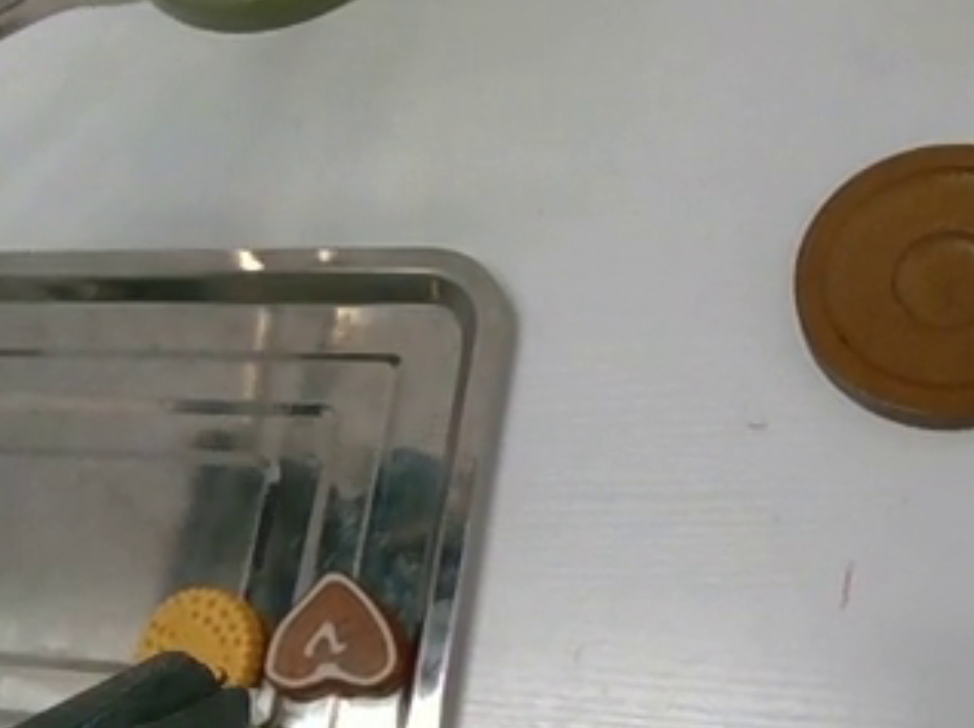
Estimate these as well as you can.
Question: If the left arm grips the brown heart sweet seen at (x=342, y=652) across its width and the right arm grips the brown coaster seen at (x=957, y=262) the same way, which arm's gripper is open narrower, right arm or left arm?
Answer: Left arm.

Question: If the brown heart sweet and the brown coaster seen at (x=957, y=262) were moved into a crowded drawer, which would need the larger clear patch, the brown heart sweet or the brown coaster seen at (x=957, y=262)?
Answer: The brown coaster.

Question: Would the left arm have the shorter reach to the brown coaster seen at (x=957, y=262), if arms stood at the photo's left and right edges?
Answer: No.

